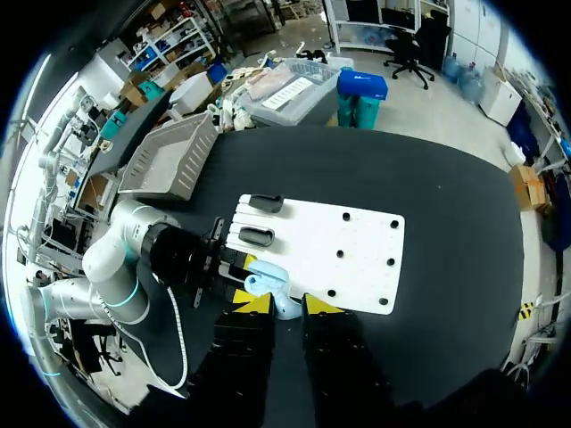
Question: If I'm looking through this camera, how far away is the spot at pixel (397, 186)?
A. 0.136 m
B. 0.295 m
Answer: B

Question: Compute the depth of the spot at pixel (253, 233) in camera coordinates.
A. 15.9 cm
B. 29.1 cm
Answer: B

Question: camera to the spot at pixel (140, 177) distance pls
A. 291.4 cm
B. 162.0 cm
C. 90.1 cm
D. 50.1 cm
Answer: D

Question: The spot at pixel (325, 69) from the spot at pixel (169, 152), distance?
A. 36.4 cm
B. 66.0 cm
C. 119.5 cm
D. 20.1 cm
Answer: B

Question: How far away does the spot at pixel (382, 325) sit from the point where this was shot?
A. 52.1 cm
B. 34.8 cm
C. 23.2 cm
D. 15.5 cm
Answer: C

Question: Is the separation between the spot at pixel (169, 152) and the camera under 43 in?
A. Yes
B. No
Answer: A

